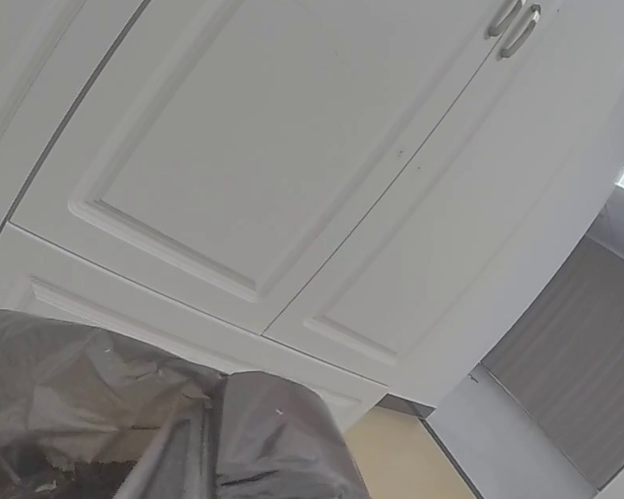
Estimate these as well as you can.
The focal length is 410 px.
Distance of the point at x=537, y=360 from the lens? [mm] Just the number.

5826

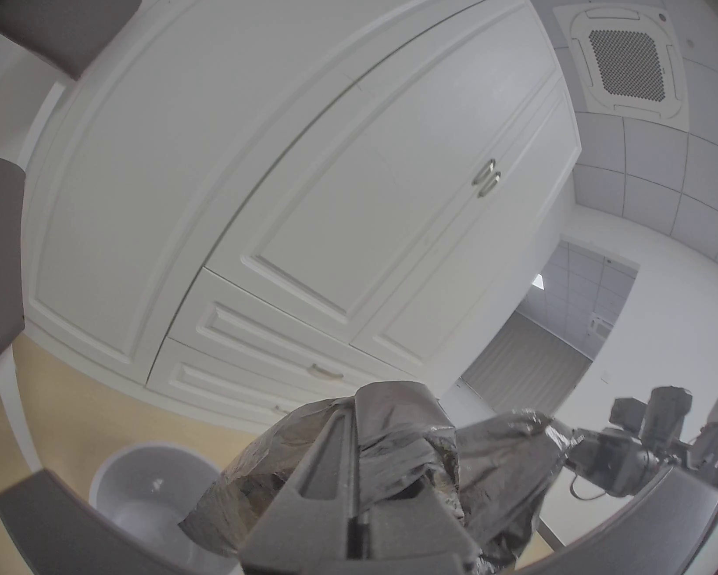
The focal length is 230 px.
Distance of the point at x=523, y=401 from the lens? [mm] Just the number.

4470

